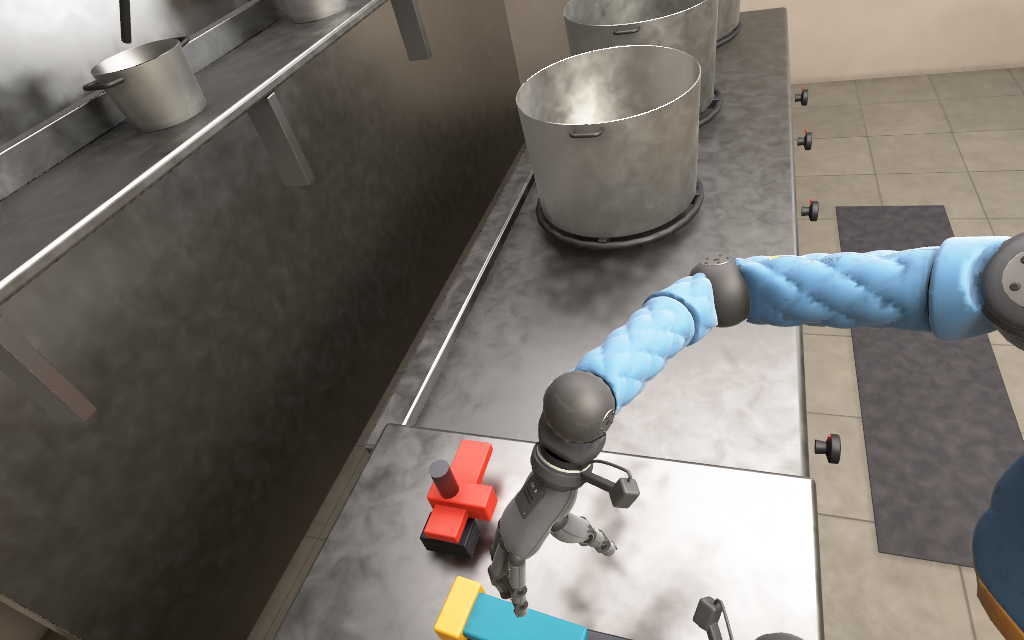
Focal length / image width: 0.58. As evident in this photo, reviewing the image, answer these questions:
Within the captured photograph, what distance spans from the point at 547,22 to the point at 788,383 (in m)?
3.658

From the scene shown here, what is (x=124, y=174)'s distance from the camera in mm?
1124

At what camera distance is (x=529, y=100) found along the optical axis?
173.7cm

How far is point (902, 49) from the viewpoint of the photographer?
3691 millimetres

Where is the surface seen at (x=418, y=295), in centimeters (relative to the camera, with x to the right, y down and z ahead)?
(-43.6, -11.4, 283.4)

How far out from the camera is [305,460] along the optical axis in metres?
2.140

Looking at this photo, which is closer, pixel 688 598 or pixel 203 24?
pixel 688 598

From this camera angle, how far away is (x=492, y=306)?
1.652 m

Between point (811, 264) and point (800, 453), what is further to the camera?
point (800, 453)

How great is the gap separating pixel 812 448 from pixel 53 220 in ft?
7.088

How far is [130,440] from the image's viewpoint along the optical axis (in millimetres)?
1511

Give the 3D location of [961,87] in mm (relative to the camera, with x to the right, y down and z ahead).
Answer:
(2629, -1360, 3552)

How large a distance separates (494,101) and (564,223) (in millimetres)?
2126

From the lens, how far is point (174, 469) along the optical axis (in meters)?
1.636

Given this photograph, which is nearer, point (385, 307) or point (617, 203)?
point (617, 203)

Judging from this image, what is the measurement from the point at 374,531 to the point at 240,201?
1.137m

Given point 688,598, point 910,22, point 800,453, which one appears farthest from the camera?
point 910,22

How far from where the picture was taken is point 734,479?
3.518 feet

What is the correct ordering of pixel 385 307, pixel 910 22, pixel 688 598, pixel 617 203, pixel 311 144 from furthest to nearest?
pixel 910 22 → pixel 385 307 → pixel 311 144 → pixel 617 203 → pixel 688 598

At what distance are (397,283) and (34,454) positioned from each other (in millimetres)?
1516

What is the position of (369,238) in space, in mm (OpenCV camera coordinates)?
(-572, -327, 2436)

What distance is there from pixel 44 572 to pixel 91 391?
0.400 m

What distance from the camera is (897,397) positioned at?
213.0 centimetres
